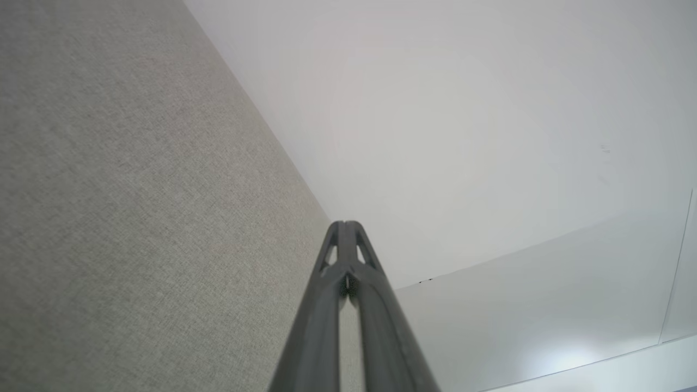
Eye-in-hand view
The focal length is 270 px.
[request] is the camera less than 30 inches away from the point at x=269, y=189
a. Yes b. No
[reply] a
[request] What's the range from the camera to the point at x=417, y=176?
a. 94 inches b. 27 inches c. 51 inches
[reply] b
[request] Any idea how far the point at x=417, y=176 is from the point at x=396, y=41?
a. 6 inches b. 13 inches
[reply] b
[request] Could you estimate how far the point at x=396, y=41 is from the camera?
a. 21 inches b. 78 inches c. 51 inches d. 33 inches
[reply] a
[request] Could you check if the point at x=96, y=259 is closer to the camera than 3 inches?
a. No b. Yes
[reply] a
